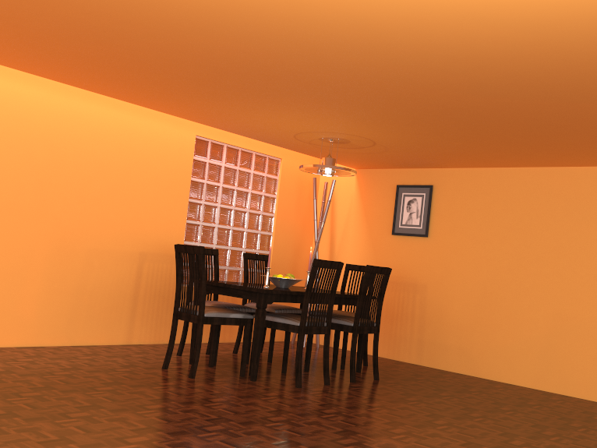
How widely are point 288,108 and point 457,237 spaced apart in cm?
226

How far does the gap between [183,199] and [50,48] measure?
7.30 ft

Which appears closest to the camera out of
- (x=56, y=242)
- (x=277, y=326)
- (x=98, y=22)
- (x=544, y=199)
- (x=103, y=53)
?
(x=98, y=22)

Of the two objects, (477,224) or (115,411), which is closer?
(115,411)

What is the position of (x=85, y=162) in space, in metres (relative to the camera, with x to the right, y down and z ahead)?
(-1.52, -0.44, 4.87)

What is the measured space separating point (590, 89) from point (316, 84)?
4.36 ft

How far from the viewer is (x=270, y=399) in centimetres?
378

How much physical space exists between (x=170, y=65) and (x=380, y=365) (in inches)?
126

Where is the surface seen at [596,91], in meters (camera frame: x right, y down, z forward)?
(1.40, -0.62, 3.33)

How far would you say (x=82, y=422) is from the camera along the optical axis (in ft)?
9.30

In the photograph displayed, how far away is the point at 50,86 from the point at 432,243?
3.36 m

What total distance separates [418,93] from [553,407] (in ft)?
7.77

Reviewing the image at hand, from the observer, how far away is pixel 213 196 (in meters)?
5.85

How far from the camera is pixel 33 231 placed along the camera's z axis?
4577 mm

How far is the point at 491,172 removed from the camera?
228 inches

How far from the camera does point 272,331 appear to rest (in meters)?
5.14

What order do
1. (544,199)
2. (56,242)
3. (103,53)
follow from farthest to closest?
(544,199) → (56,242) → (103,53)

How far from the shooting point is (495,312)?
5622 mm

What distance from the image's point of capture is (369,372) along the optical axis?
5.25 meters

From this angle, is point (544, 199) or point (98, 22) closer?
point (98, 22)

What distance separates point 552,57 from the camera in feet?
9.54

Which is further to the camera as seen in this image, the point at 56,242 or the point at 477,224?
the point at 477,224

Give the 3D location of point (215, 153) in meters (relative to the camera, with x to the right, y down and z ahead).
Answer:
(-0.71, -0.60, 5.85)
